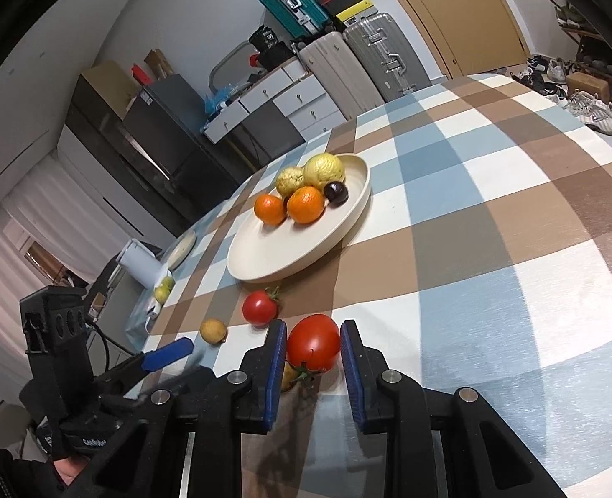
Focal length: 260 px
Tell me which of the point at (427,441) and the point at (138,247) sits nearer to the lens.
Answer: It looks like the point at (427,441) is nearer.
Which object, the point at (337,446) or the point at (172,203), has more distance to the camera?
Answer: The point at (172,203) sits farther back.
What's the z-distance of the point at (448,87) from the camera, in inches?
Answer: Depth: 13.9 inches.
